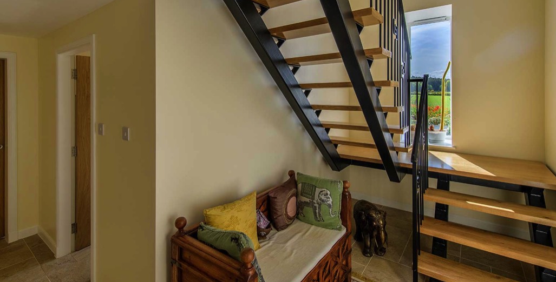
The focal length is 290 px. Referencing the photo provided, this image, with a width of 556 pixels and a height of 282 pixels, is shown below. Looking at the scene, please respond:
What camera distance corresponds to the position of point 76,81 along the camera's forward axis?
9.20 feet

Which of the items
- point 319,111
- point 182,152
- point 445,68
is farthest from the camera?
point 445,68

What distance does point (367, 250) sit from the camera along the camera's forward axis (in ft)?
9.48

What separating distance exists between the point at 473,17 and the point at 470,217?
2.35 metres

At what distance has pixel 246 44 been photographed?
234 cm

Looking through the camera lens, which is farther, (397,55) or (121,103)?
(397,55)

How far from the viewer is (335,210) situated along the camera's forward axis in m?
2.41

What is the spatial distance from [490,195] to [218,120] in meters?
3.24

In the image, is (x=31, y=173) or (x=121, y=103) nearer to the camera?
(x=121, y=103)

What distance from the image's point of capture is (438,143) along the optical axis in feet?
12.3

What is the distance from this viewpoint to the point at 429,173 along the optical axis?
9.75ft

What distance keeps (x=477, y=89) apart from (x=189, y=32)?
3.25m

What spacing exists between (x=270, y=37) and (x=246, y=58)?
271 mm

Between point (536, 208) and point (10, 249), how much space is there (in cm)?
494

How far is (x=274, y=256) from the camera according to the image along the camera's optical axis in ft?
6.53

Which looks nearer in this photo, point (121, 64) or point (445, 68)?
point (121, 64)

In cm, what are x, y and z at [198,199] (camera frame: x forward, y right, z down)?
(201, -55, 40)

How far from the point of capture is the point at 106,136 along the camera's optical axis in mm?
2116

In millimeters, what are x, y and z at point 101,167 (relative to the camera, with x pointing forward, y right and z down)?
(2178, -1337, 203)

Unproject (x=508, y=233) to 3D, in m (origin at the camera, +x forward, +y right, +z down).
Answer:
(3.30, 2.58, 1.03)

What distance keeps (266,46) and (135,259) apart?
1754 mm

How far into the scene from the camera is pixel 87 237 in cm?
307

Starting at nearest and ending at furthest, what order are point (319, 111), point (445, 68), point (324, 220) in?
point (324, 220), point (319, 111), point (445, 68)
